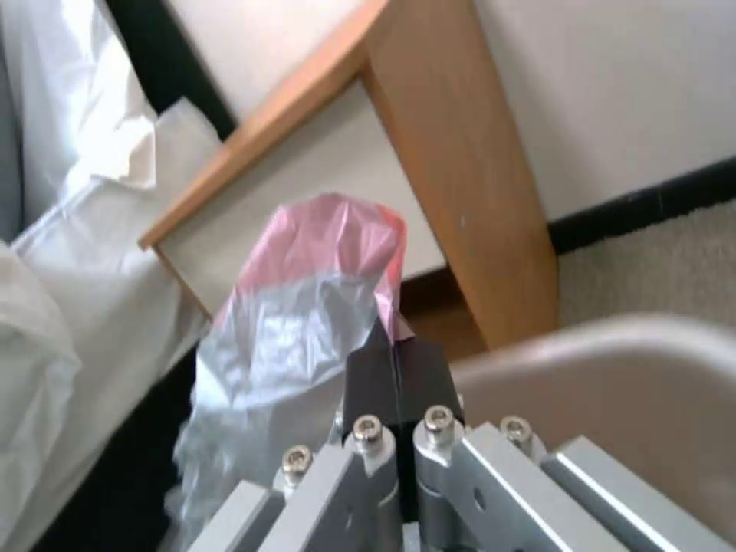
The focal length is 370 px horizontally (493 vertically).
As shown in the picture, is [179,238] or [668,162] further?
[668,162]

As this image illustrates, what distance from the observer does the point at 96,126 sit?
58.1cm

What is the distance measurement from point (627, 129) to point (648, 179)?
7.3 centimetres

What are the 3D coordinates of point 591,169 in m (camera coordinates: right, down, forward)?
(0.343, -0.124, 0.568)

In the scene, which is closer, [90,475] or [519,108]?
[90,475]

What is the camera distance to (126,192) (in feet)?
1.81

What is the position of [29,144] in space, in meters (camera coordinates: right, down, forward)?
(-0.527, -0.155, 0.572)

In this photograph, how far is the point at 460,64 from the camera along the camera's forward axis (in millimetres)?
419

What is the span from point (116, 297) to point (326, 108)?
39.4cm

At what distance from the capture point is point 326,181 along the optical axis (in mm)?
332

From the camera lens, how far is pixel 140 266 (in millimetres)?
534

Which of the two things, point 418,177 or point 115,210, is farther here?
point 115,210

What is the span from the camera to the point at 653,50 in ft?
1.53

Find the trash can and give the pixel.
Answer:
[614,399]

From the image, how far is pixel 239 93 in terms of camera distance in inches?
28.18

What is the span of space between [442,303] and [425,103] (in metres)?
0.37

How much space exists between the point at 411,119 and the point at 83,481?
0.50m

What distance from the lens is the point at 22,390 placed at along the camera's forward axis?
1.265ft
